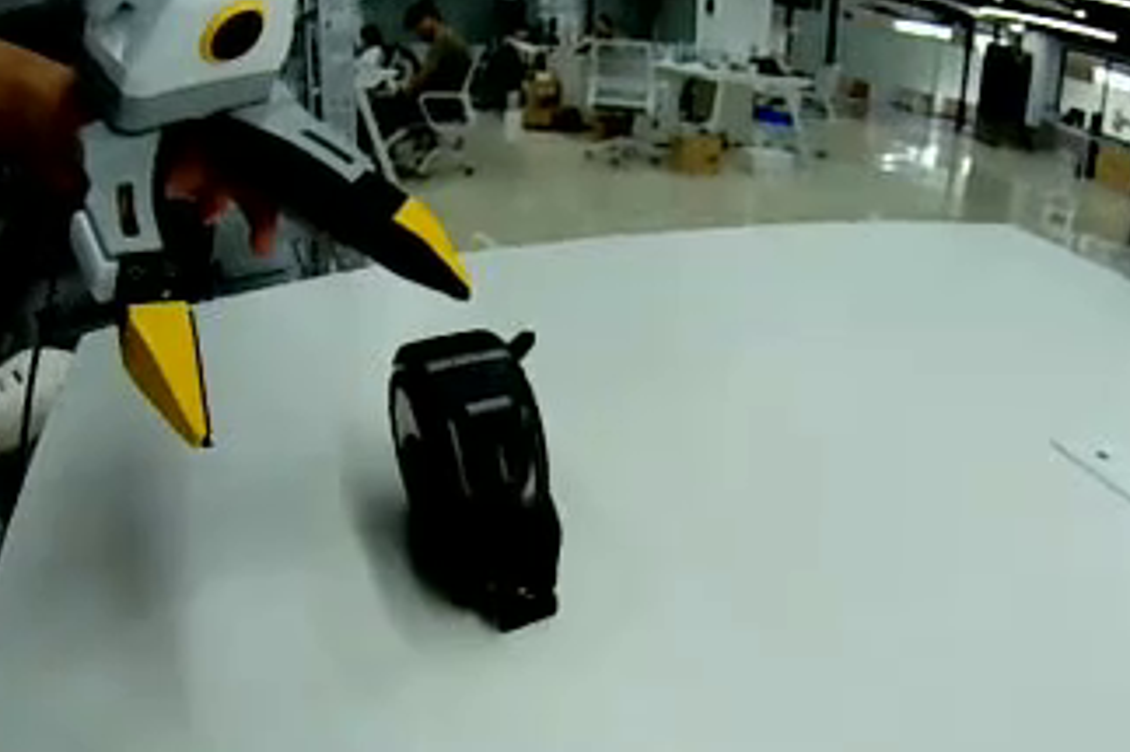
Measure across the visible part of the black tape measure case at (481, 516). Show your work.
Actual size ≈ 10.8 cm
Endpoints: (454, 337), (498, 628)
Apparent size = √((498 − 454)² + (628 − 337)²) = 294 px
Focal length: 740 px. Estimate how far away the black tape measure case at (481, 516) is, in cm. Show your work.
Distance from the camera = focal length × actual size / apparent size = 740 × 10.8 / 294 = 27.2 cm
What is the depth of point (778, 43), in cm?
500.5
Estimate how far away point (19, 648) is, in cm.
23.6
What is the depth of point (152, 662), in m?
0.239
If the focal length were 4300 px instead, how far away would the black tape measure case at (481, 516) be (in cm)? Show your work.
Distance from the camera = focal length × actual size / apparent size = 4300 × 10.8 / 294 = 158.0 cm
